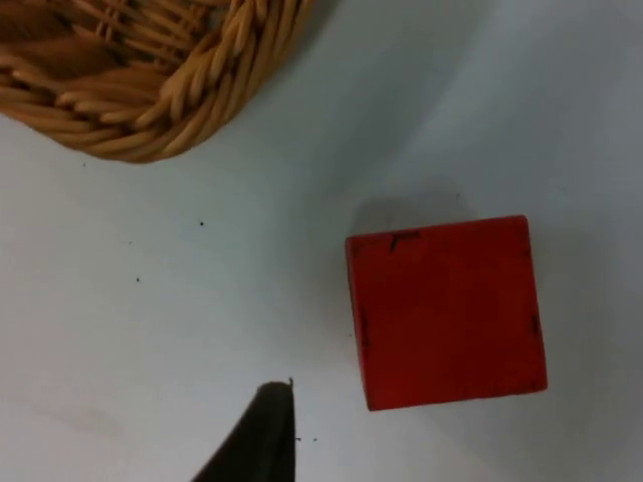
**Question:** How much farther away does the point at [606, 344] sit than the red cube located at [447, 310]?
a: 114 mm b: 74 mm c: 48 mm
**Answer:** c

**Question:** Estimate how far from the lens the woven basket located at [151, 89] is.
a: 840 mm b: 386 mm c: 82 mm d: 178 mm
**Answer:** d

**Question:** Quick check: how far is the woven basket located at [151, 89] from the red cube located at [447, 310]?
a: 63 mm b: 105 mm
**Answer:** b

**Question:** What's the distance to the point at [519, 115] from the camera position?
a: 440 mm b: 107 mm c: 217 mm d: 892 mm
**Answer:** c

**Question:** Report the depth value at the point at [36, 156].
a: 431 mm b: 218 mm
**Answer:** b

**Question:** what is distance of the point at [216, 421] to the camera
a: 69 mm b: 380 mm c: 122 mm d: 215 mm
**Answer:** d

**Question:** is the camera less than 380 mm away from the point at [156, 27]
a: No b: Yes
**Answer:** b

**Question:** The point at [465, 60] is how far from the camera?
a: 121 mm b: 67 mm c: 37 mm d: 218 mm
**Answer:** d

